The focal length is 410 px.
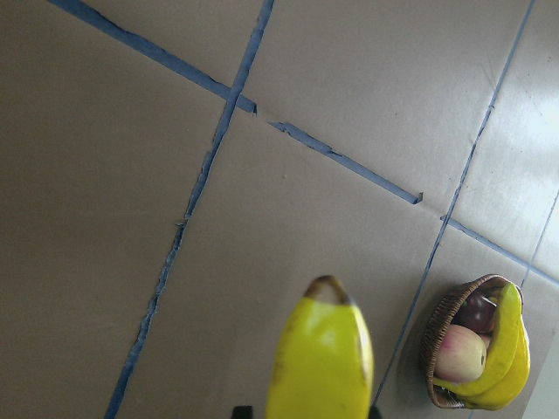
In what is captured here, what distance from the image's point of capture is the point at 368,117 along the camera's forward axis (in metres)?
0.430

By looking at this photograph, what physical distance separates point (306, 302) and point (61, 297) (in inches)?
6.75

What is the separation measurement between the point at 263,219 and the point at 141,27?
18.5 cm

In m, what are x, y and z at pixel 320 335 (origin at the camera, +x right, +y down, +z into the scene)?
(0.024, 0.073, 0.238)

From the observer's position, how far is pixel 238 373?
40.4 cm

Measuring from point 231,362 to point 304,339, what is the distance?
180 mm

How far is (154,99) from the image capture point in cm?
28.9

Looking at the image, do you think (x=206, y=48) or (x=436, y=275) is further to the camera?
(x=436, y=275)

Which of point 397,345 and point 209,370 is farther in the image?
point 397,345

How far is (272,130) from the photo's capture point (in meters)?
0.358

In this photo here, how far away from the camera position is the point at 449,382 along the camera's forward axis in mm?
600

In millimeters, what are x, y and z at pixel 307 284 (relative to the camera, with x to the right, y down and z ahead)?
(29, 77, 435)

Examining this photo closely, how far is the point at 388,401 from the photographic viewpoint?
1.985ft

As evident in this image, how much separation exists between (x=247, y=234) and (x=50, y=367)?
7.14 inches

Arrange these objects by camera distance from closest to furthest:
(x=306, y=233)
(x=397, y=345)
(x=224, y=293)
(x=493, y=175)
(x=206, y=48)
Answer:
(x=206, y=48) < (x=224, y=293) < (x=306, y=233) < (x=397, y=345) < (x=493, y=175)

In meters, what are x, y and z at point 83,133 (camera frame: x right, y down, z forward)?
(-0.129, -0.052, 0.266)

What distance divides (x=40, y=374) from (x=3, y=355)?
30 mm

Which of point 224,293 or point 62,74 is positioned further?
point 224,293

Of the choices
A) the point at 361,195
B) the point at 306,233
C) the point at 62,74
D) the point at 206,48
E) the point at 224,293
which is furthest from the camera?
the point at 361,195

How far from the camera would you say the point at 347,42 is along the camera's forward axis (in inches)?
15.25

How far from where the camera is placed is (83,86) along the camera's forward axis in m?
0.259

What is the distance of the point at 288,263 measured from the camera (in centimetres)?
41.0

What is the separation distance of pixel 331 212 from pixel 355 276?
98 mm
